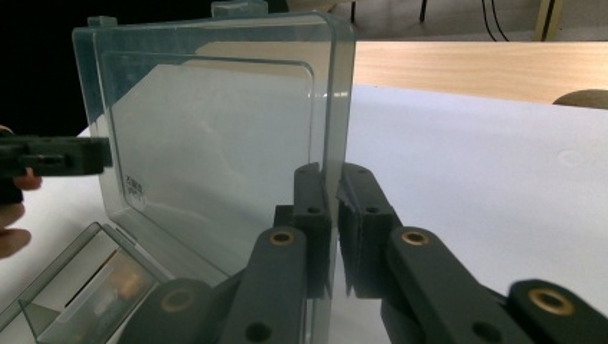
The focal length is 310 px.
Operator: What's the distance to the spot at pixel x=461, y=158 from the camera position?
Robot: roughly 206 mm
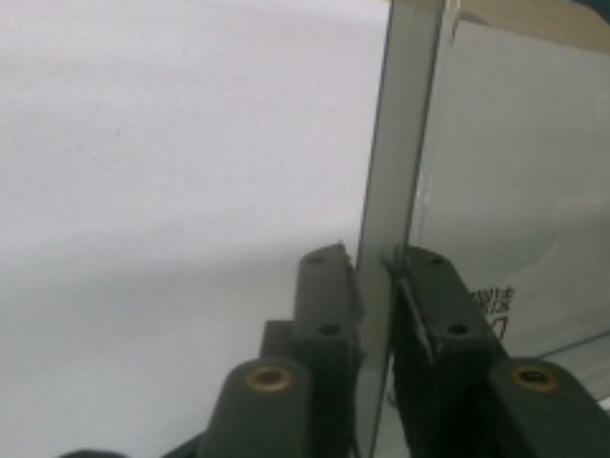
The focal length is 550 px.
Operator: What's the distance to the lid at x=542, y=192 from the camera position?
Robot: roughly 154 mm
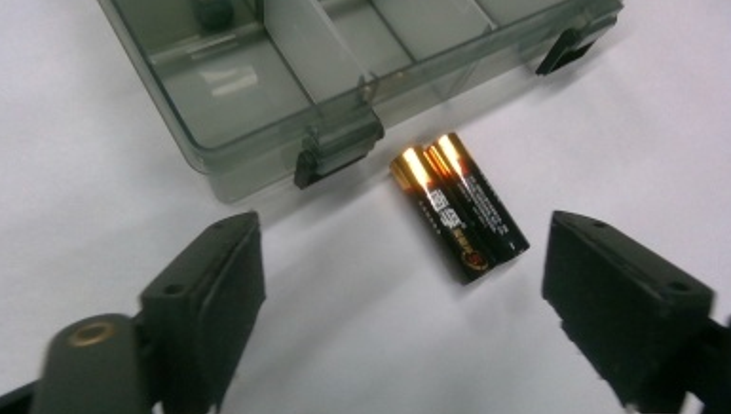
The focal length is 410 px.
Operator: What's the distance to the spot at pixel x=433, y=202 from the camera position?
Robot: roughly 142 mm
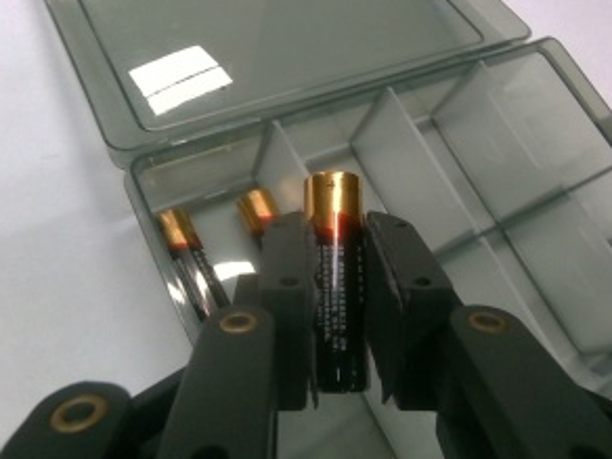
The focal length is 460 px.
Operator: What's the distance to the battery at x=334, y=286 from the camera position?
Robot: roughly 94 mm
